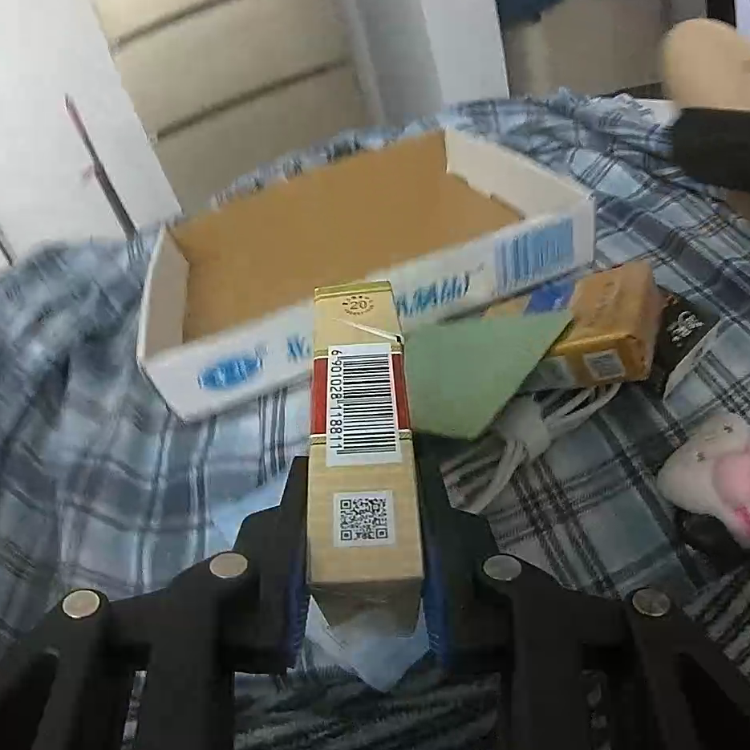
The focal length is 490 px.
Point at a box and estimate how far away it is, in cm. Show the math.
Position in the image: (362, 493)
Endpoints: (309, 460), (413, 457)
Size in pixels = sqrt((413 - 309)^2 + (460 - 457)^2) = 104 px
Actual size: about 2.1 cm
Depth = focal length * actual size / size in pixels = 490 * 2.1 / 104 = 9.9 cm
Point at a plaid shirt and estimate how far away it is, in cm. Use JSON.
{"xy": [28, 468], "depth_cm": 23.3}
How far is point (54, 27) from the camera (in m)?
1.05
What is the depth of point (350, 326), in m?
0.13
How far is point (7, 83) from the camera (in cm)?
108.4
